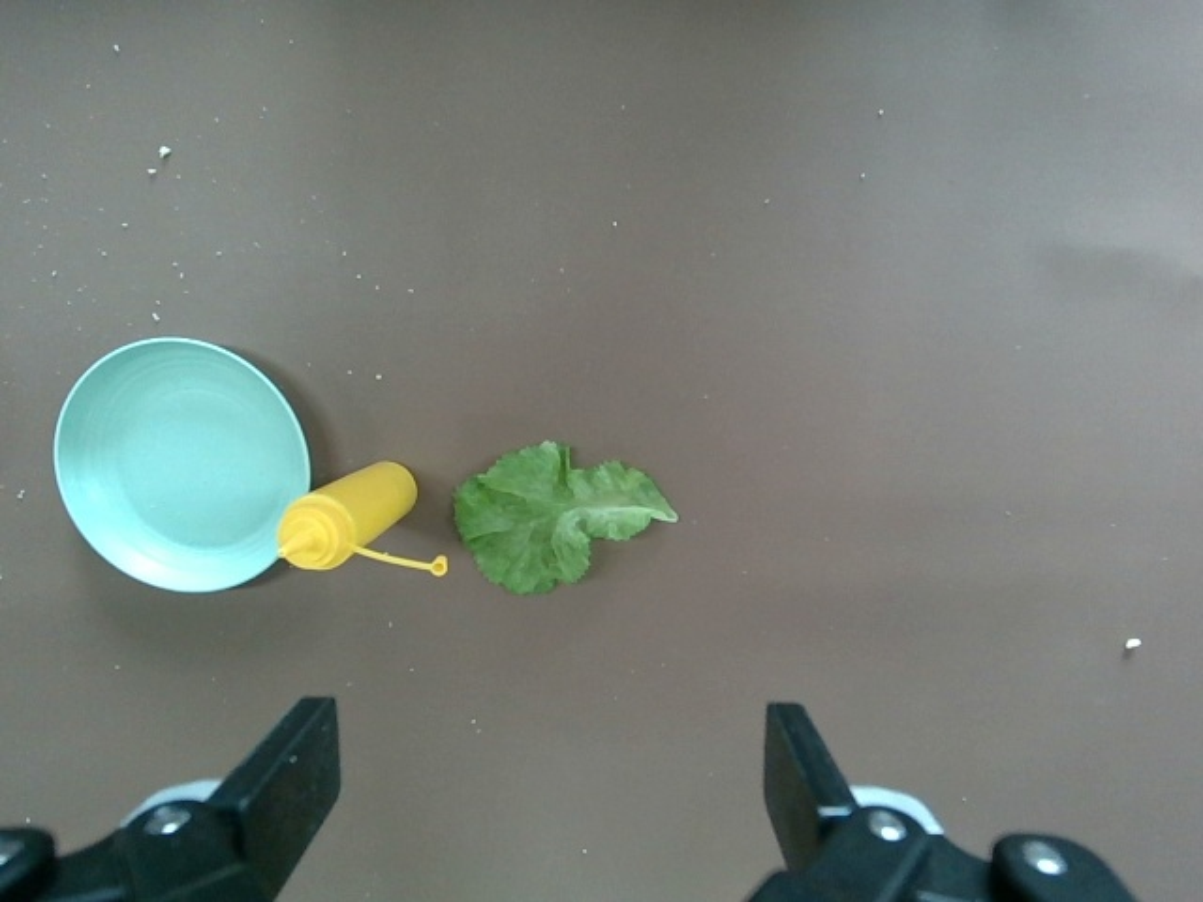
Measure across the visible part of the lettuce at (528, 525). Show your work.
True span ≈ 13.8 cm
Edges: (475, 558), (624, 466)
Apparent span = √((624 − 475)² + (558 − 466)²) = 175 px
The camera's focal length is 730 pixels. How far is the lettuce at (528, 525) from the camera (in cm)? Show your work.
Distance from the camera = focal length × true span ÷ apparent span = 730 × 13.8 ÷ 175 = 57.6 cm
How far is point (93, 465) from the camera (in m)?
0.564
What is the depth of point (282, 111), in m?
0.533
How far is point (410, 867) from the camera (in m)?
0.630
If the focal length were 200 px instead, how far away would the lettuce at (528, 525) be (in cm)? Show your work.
Distance from the camera = focal length × true span ÷ apparent span = 200 × 13.8 ÷ 175 = 15.8 cm
